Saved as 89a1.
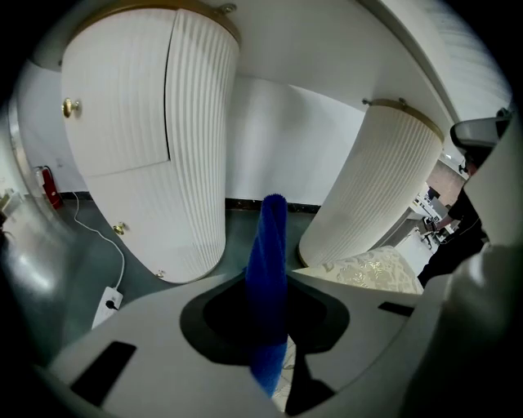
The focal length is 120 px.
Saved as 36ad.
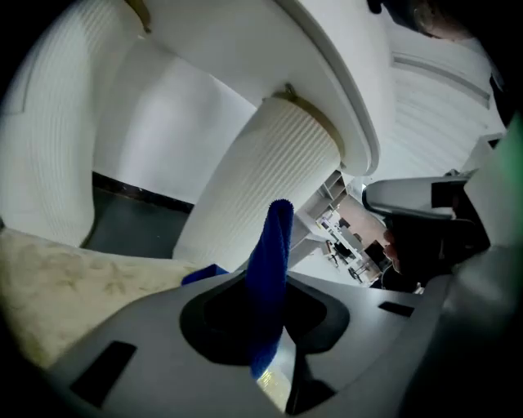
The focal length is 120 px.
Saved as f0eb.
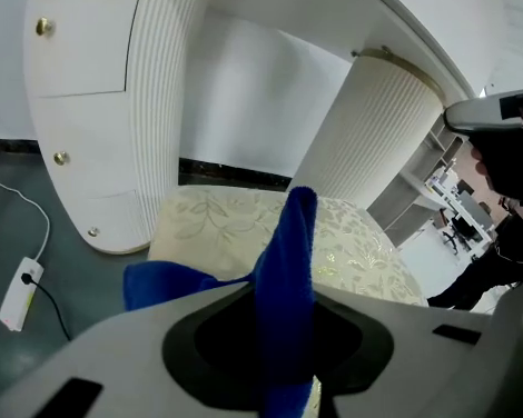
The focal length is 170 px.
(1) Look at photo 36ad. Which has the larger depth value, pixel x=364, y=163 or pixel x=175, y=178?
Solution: Pixel x=175, y=178
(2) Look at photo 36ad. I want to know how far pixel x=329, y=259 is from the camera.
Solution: Approx. 323.7 centimetres
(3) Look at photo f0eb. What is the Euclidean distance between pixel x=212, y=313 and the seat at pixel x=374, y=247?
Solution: Approx. 22.0 centimetres
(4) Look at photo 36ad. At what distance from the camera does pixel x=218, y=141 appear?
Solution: Approx. 56.9 centimetres
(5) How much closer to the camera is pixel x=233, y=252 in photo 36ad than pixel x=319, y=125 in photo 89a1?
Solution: 16.6 centimetres
